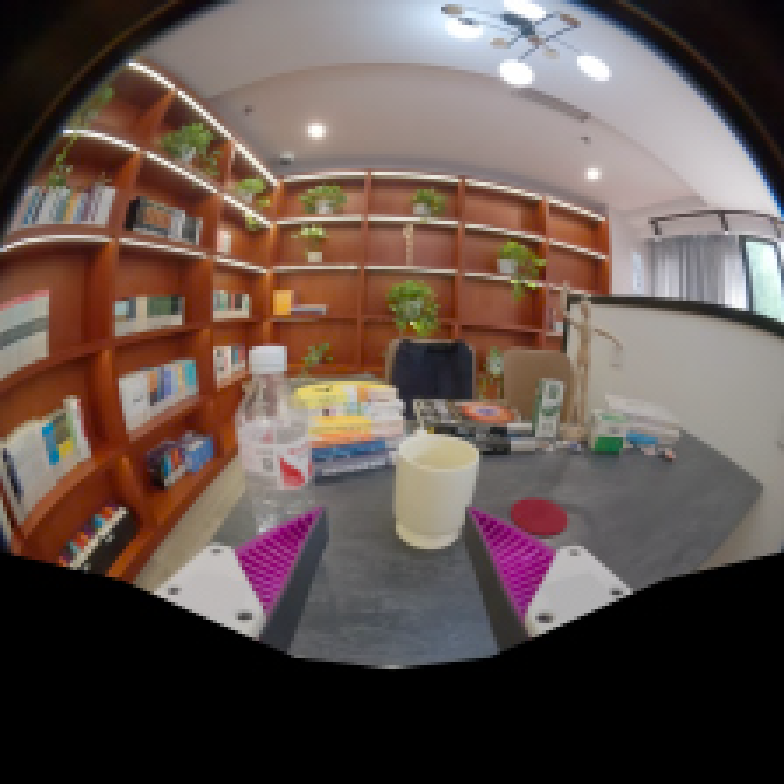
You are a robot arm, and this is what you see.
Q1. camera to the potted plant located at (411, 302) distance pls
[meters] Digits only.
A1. 2.30

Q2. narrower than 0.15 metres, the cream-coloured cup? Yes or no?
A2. Yes

